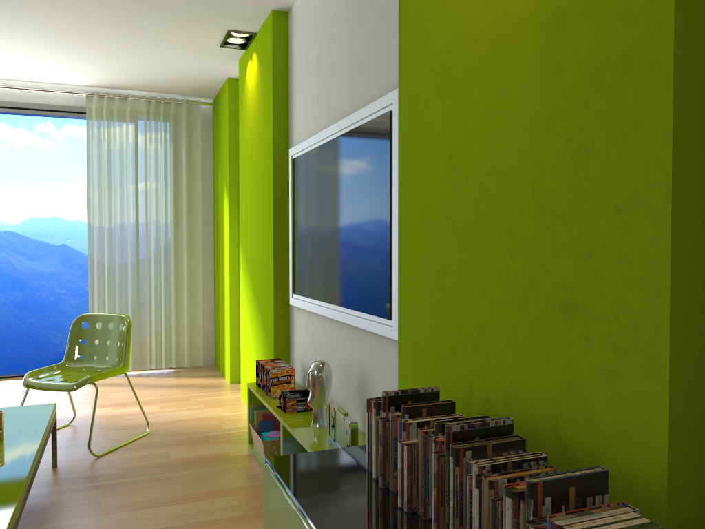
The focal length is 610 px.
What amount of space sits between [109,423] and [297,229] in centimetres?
195

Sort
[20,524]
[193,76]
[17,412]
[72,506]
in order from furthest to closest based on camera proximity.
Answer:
[193,76] → [17,412] → [72,506] → [20,524]

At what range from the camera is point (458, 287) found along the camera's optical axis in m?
1.73

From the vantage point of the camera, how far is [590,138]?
124 cm

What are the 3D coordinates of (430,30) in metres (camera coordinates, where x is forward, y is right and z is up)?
(1.86, 0.24, 0.71)

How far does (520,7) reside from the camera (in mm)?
1446

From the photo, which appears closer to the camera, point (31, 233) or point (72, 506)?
point (72, 506)

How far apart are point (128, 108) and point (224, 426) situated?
10.6 feet

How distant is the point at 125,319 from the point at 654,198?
3.44m

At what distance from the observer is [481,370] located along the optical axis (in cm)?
162

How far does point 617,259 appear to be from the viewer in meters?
1.17

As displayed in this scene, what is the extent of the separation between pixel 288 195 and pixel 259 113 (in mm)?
676

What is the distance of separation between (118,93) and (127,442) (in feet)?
11.4

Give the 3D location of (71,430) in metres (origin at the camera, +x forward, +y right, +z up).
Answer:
(3.97, -1.83, -1.08)

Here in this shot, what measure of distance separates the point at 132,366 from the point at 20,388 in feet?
3.05

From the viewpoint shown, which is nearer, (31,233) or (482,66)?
(482,66)

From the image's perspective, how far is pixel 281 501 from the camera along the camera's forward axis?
1.56m

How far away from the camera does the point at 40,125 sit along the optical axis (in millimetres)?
11036

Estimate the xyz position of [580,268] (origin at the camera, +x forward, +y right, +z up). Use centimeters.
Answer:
(127, 47, -1)

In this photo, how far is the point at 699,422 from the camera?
3.60 feet

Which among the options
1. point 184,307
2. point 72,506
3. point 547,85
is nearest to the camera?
point 547,85

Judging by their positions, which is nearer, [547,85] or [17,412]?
[547,85]

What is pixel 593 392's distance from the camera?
1.24 m
